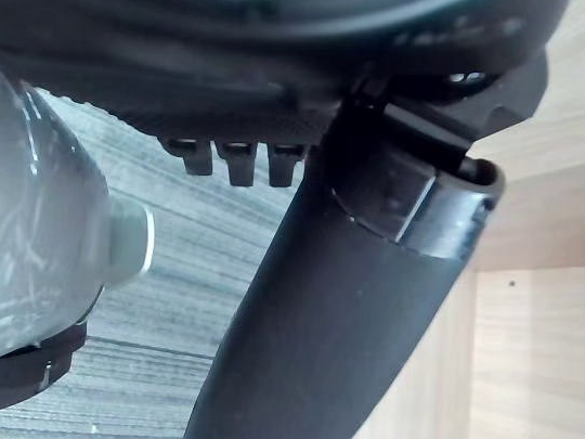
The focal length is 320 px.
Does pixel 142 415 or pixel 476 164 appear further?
pixel 142 415

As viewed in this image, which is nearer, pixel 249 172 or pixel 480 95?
pixel 480 95

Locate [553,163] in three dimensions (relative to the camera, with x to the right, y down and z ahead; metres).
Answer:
(0.304, -0.065, 0.387)

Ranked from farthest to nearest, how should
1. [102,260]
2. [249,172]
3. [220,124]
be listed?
[249,172], [102,260], [220,124]

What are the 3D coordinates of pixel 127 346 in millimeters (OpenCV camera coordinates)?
(-214, 165, 413)

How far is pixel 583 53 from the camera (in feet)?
0.948

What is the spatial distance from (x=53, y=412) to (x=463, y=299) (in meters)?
0.740

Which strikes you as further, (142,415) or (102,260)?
(142,415)

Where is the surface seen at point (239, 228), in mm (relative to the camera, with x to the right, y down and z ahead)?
(-86, 15, 534)

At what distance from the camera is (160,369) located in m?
0.430

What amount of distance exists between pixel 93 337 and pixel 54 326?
0.370m

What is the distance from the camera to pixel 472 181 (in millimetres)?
46

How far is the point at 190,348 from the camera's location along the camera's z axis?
45.6cm

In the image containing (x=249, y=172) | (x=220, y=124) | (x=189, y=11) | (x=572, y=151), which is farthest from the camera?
(x=572, y=151)

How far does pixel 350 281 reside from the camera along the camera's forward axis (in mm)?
48

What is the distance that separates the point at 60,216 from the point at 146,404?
0.429m

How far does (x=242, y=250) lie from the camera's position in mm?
529

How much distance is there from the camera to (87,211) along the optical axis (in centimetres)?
10.0

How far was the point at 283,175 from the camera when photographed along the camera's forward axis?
131 mm

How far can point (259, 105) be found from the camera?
63 mm

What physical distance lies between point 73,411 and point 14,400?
0.376 meters

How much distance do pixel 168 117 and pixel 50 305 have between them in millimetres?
62
